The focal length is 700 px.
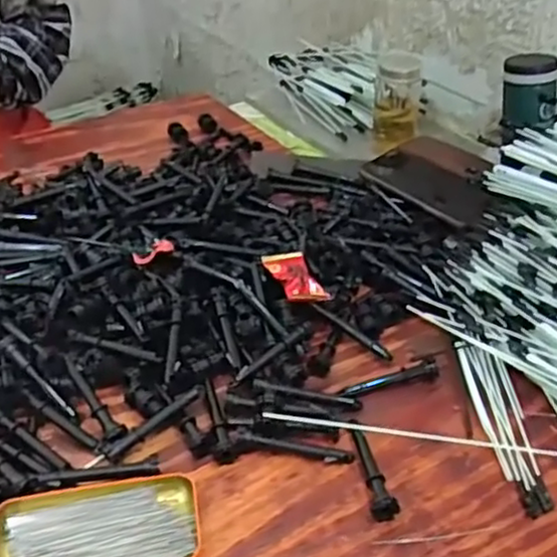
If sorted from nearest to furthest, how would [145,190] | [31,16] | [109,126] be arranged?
[145,190] → [109,126] → [31,16]

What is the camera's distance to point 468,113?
109.0 cm

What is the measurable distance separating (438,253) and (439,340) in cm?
11.2

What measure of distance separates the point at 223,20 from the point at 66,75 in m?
0.642

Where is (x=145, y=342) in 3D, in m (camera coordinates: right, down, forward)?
(-0.121, 0.058, 0.633)

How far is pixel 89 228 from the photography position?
80.3cm

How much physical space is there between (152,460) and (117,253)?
278 millimetres

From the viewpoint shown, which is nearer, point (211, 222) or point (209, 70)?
point (211, 222)

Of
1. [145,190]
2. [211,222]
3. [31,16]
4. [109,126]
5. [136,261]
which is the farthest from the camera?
[31,16]

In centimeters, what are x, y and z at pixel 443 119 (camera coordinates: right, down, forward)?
(27.2, -26.2, 113.6)

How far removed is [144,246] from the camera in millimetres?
752

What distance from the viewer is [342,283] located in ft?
2.346

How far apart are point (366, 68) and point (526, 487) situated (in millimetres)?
835

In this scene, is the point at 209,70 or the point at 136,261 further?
the point at 209,70

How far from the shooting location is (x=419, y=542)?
50.7cm

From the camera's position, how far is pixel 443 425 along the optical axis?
0.603 meters

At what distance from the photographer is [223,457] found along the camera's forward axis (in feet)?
1.861

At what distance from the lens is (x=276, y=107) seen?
1.203 m

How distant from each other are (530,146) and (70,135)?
2.295 feet

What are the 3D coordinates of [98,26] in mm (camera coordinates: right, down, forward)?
(-524, -731, 2031)

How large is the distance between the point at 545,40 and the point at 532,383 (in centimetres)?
52.3

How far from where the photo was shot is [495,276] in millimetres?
684

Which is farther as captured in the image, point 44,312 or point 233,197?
point 233,197
